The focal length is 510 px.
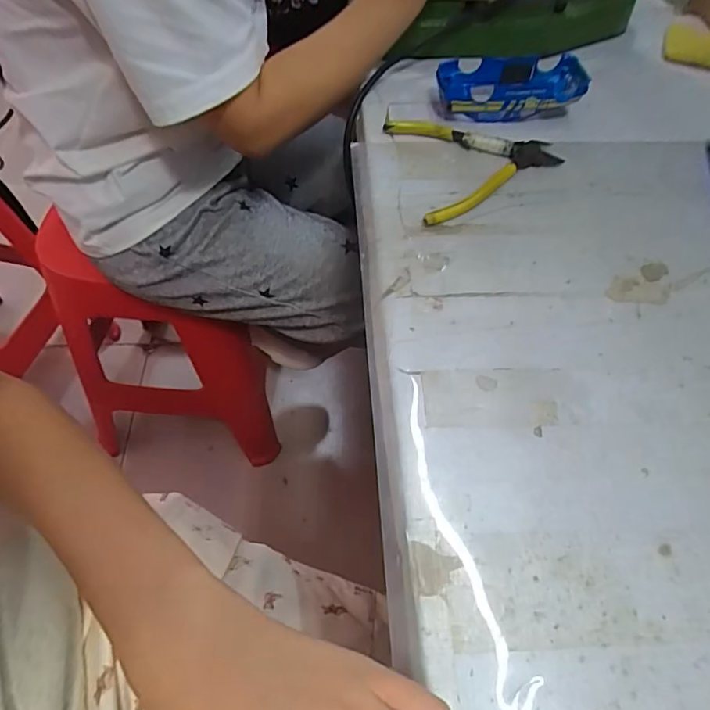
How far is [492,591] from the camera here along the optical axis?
0.245 meters

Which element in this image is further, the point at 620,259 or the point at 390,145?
the point at 390,145

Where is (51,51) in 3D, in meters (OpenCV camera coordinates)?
(-0.278, -0.278, 0.472)

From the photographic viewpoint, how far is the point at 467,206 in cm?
40.3

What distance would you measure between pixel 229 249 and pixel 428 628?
0.489m

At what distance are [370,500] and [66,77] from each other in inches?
33.32

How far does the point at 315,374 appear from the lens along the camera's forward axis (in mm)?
1166

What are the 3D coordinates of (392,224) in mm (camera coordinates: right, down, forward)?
(29, -100, 395)

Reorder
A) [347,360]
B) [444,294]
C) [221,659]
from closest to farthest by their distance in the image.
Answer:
1. [221,659]
2. [444,294]
3. [347,360]

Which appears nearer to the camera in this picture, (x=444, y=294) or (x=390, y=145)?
(x=444, y=294)

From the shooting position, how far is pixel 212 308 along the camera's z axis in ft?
2.179

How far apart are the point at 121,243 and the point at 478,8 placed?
47.9 cm

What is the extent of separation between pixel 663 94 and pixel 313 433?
0.838m

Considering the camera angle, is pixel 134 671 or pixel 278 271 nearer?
pixel 134 671

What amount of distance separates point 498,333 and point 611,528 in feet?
0.436

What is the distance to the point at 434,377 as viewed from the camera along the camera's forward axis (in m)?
0.317

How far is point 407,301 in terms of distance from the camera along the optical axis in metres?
0.355

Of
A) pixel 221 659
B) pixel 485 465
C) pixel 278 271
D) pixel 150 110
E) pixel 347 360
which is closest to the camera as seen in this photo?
pixel 221 659

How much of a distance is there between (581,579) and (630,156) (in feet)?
1.265

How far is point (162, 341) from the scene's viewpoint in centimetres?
126.0

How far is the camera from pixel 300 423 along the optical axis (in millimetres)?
1131

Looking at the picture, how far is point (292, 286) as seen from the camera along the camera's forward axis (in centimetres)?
63.1

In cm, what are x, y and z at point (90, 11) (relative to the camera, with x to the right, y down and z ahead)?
(-20.1, -26.1, 39.0)
